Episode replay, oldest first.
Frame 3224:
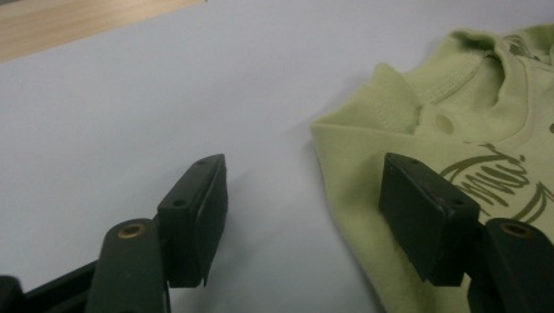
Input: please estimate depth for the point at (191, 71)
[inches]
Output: 5.8 in
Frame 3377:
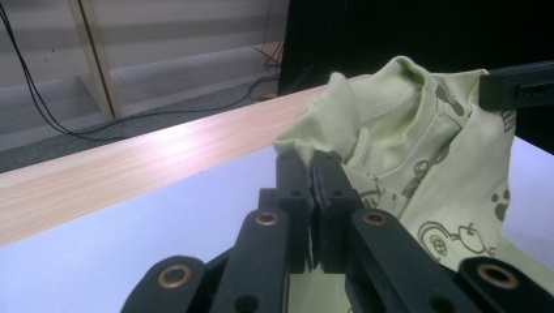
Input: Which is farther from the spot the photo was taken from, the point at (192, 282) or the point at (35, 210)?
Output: The point at (35, 210)
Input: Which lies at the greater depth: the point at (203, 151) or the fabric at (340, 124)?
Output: The point at (203, 151)
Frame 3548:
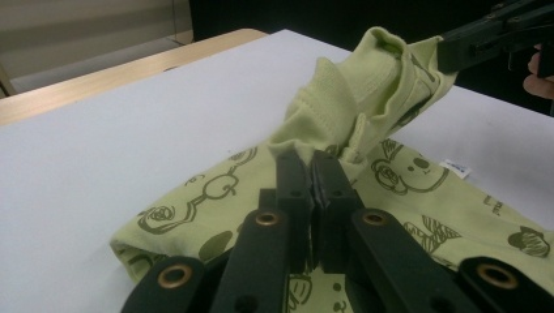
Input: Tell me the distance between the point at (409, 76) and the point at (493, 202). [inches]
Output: 6.5 in
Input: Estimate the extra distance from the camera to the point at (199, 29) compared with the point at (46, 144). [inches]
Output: 41.0 in
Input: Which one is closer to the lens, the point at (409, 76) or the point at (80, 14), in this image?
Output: The point at (409, 76)
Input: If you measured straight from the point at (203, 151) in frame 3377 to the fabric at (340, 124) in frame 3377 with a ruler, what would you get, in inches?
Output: 7.9 in
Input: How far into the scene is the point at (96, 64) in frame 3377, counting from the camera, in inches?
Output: 44.2 in
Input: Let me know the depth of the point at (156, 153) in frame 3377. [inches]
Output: 11.8 in
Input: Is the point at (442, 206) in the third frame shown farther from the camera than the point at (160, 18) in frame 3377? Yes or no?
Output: No
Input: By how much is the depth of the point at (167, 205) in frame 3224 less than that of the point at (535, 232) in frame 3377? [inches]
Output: 7.8 in
